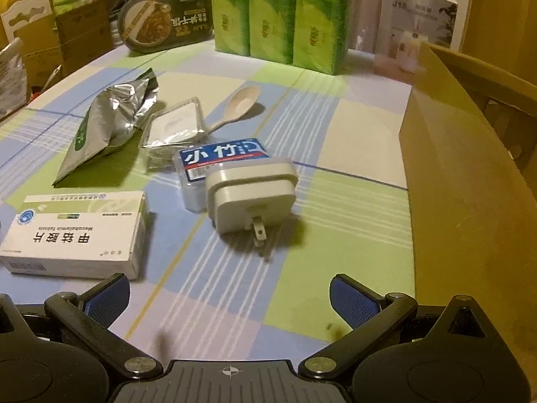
Operator: Is the breadth of the white plug-in adapter smaller than 3 cm? Write 1 for yes and 0 for no.
Robot: 0
Operator: I'm wondering how far the cardboard box at pixel x=88, y=234 is from the white plug-in adapter at pixel x=247, y=195. Report lengths in centimetres.
Robot: 11.9
